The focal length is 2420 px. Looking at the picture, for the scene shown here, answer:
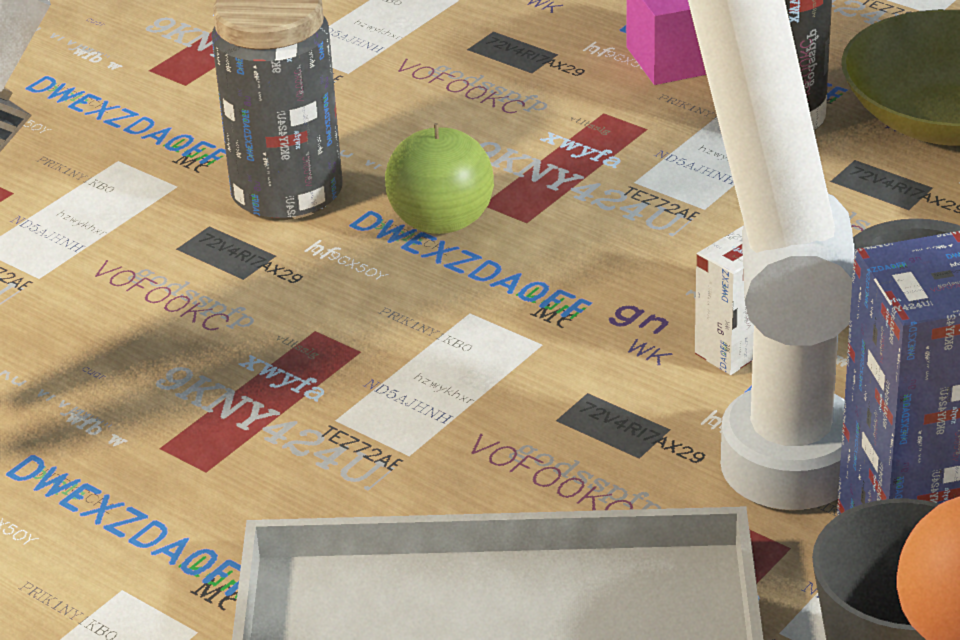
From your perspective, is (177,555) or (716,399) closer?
(177,555)

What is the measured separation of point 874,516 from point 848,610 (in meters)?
0.075

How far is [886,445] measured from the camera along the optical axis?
1.187m

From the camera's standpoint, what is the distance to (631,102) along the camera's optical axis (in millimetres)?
1629

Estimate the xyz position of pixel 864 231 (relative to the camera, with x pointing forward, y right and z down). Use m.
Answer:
(1.455, 0.232, -0.053)

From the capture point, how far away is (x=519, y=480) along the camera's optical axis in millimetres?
1320

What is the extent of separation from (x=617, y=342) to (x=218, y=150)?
0.338m

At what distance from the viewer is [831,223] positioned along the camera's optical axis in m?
1.213

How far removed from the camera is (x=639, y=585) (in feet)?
4.086

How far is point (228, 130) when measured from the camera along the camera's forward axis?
150.4cm

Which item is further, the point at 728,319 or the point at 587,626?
the point at 728,319

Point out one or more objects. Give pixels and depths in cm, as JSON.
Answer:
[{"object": "cube", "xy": [664, 39], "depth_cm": 162.6}]

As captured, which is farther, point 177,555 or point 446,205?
point 446,205

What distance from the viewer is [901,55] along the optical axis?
1.630 m

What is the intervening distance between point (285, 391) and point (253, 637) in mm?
204

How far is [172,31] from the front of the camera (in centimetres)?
173.0

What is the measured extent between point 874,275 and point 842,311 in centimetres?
5.3

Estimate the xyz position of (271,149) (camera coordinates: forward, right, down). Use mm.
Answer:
(1493, -129, -105)
